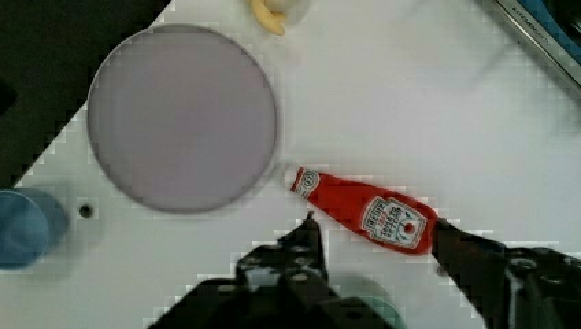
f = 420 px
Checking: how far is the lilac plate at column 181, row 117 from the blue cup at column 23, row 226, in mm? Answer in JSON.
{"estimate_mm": 243}
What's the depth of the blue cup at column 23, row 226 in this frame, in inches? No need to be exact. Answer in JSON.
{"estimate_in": 21}
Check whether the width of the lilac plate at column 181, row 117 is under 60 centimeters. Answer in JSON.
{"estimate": true}
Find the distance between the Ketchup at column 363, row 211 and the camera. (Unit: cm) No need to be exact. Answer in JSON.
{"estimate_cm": 53}
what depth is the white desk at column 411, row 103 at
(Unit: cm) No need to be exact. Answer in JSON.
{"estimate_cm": 57}
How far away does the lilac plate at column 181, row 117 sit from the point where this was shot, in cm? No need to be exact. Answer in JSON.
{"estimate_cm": 55}
